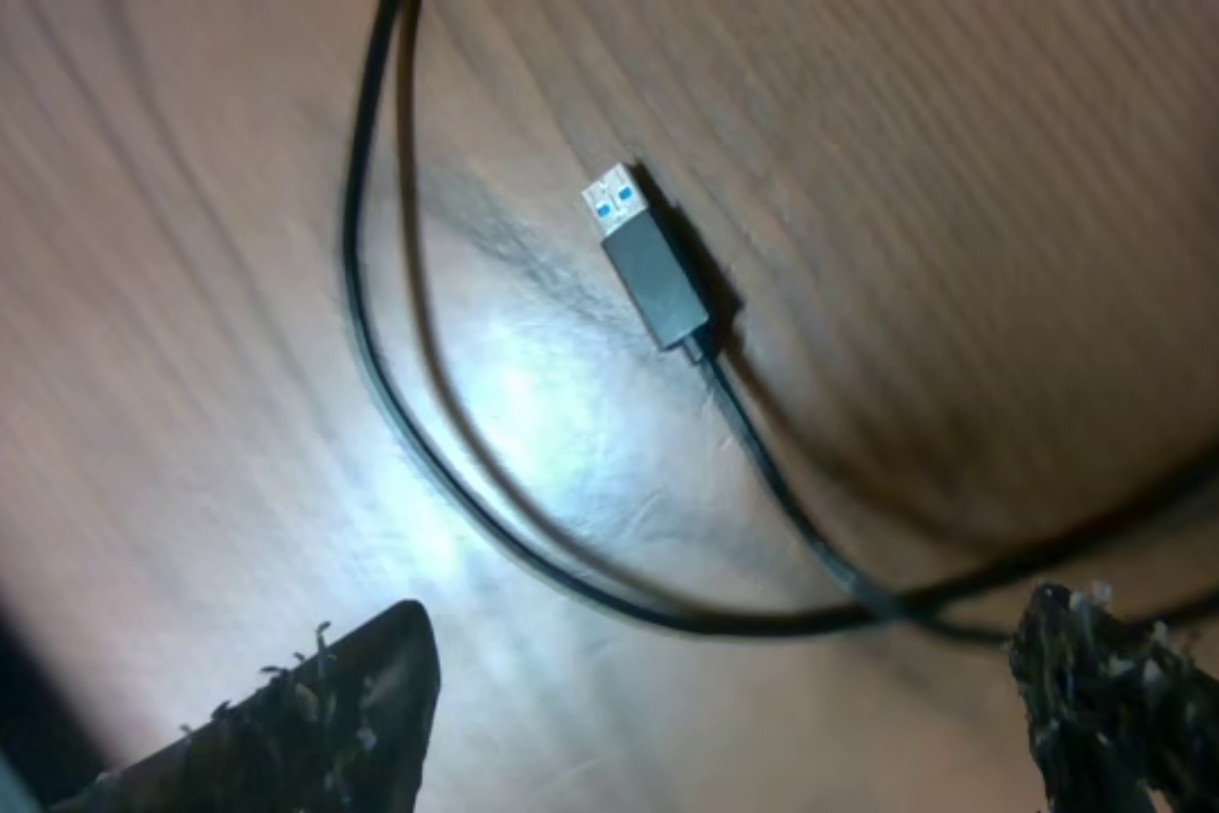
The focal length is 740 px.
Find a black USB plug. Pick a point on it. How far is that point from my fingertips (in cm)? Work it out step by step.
Where the fingertips would meet: pixel (707, 672), depth ≈ 9.5 cm
Black USB plug: pixel (653, 263), depth ≈ 15.2 cm
Forward = object depth - fingertip depth = 15.2 - 9.5 = 5.7 cm
Right of the fingertips ≈ -1.1 cm
Down from the fingertips ≈ -6.4 cm
Straight-line distance = sqrt(forward^2 + right^2 + down^2) = sqrt(5.7^2 + (-1.1)^2 + (-6.4)^2) = 8.6 cm
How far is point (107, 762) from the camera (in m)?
0.203
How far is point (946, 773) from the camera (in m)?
0.160
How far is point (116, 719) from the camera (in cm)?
20.0
